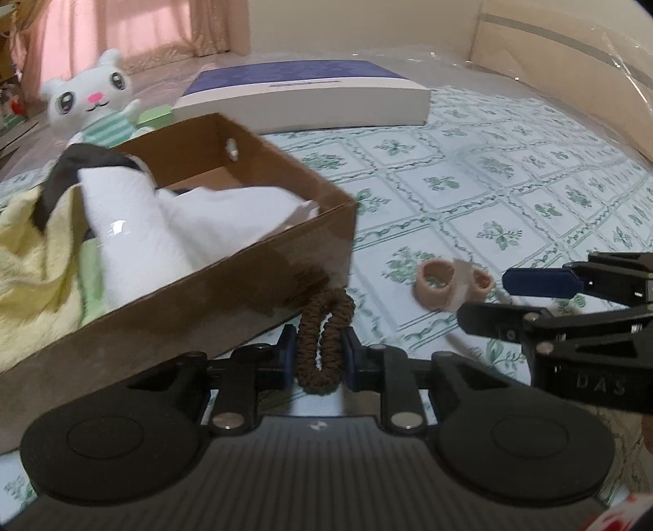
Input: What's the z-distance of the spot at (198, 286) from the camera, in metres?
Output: 0.119 m from the camera.
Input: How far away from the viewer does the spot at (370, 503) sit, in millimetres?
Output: Maybe 38 mm.
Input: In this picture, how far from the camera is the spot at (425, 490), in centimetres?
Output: 3.9 cm or so.
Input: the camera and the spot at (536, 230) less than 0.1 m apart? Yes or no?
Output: No.
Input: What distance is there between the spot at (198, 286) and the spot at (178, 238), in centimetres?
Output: It comes to 6.7 cm.
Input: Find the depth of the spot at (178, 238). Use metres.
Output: I'd say 0.171 m.
